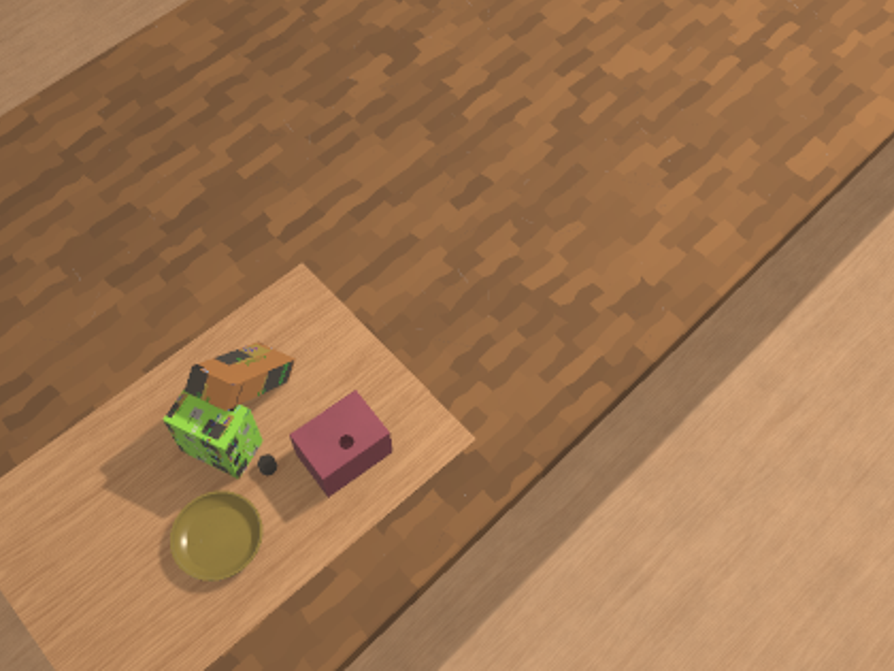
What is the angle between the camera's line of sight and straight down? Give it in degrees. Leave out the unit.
29
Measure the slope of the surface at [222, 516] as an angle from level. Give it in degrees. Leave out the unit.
3
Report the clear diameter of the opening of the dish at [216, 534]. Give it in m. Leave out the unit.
0.080
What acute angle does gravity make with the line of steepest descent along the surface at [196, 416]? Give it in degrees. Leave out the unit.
90
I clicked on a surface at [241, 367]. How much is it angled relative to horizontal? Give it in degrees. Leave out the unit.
48
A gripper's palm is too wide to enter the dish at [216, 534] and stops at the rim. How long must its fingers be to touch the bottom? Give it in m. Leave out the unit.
0.011
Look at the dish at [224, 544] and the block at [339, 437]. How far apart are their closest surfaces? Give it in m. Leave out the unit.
0.060
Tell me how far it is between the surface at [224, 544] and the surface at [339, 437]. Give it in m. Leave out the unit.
0.143
